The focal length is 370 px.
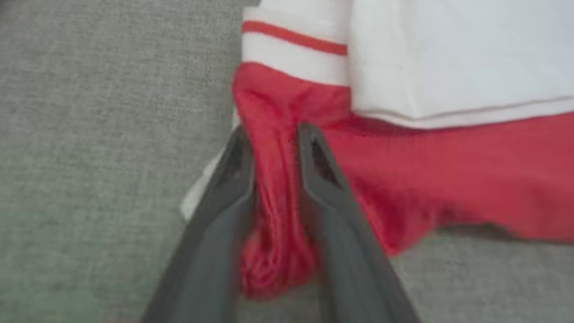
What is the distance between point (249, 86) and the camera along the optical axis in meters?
0.096

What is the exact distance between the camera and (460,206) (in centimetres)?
9.7

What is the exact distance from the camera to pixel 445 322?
0.303ft

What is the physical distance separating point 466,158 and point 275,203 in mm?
56

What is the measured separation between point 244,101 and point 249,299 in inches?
1.85

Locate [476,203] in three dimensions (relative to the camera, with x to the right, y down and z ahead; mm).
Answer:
(49, 11, 98)

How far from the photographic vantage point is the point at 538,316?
97mm

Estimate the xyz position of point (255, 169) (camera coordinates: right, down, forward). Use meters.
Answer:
(-0.007, 0.002, 0.086)

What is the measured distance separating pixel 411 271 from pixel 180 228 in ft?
0.190

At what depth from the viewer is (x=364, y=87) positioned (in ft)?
0.316

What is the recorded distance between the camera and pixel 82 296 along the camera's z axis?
3.23 inches

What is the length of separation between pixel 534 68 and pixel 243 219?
10.5 centimetres

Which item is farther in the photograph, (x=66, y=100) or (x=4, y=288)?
(x=66, y=100)

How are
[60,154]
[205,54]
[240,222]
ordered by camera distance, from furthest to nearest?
[205,54] > [60,154] > [240,222]

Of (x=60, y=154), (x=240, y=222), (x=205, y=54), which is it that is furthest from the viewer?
(x=205, y=54)

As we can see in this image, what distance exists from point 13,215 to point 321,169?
0.234 ft

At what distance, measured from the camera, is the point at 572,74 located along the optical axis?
0.384 feet

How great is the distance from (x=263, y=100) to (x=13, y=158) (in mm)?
64

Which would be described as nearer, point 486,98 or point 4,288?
point 4,288

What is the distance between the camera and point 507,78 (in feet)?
0.364

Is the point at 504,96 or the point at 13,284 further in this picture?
the point at 504,96

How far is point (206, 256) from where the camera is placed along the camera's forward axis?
0.067 meters

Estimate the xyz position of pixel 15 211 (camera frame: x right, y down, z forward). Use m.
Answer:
(-0.063, 0.012, 0.087)
